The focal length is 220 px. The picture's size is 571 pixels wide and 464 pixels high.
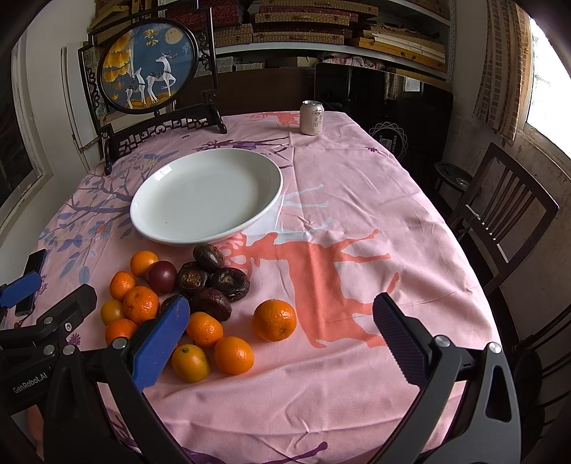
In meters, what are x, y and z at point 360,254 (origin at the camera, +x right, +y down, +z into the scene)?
(0.098, 0.027, 0.264)

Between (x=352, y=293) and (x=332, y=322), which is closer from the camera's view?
(x=332, y=322)

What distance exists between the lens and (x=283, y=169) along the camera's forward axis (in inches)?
16.28

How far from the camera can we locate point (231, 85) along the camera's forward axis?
1.05m

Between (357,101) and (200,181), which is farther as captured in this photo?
(357,101)

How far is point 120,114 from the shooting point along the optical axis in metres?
1.02

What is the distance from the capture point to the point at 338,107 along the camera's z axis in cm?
108.6

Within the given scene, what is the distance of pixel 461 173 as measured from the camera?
3.436 feet

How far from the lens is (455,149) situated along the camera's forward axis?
109.8 centimetres

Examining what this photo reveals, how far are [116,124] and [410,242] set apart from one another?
1.72 metres

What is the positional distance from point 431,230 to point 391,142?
1.15 meters

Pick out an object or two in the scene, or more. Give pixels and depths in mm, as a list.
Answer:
- can (312, 117): 516 mm
- worktop (357, 221): 310 mm

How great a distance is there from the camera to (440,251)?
10.06 inches

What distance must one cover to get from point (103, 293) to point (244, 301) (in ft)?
0.68

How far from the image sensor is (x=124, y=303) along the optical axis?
0.610 feet

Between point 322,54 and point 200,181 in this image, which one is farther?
point 322,54

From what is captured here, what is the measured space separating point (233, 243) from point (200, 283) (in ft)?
0.26

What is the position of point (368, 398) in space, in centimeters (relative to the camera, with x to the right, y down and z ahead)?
(7.7, 14.7, 14.4)
